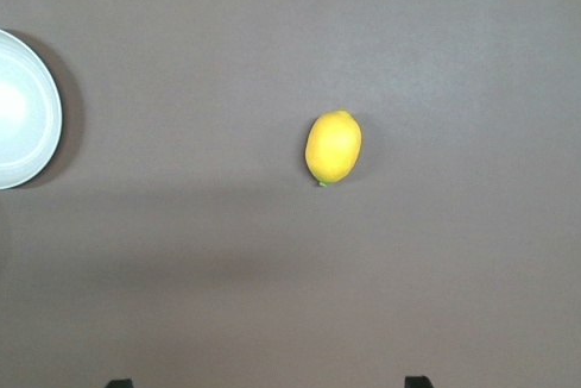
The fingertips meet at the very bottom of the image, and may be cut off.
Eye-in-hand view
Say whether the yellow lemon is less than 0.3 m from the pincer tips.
No.
